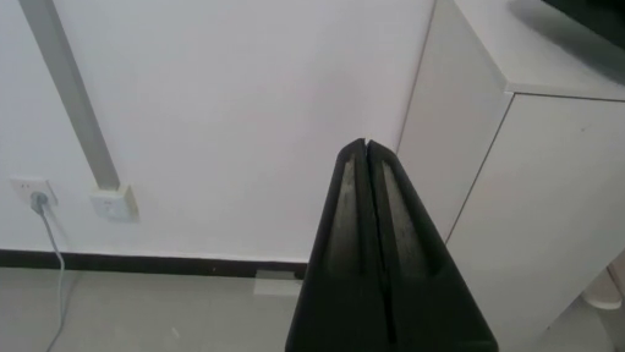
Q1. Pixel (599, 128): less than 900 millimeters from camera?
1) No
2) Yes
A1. 2

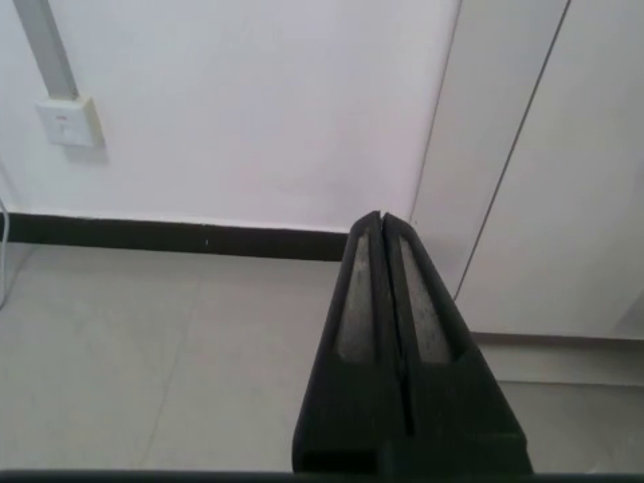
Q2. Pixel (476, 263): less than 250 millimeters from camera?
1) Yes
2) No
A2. 2

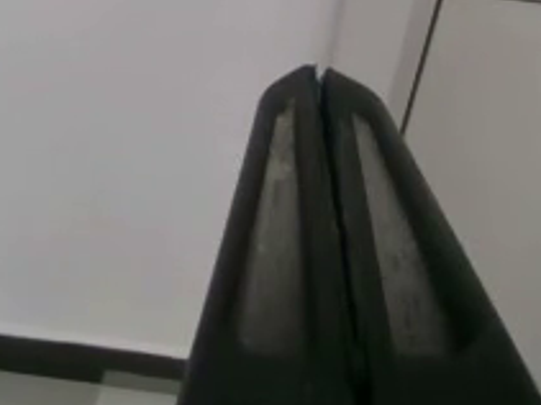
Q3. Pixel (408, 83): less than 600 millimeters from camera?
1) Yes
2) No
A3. 1

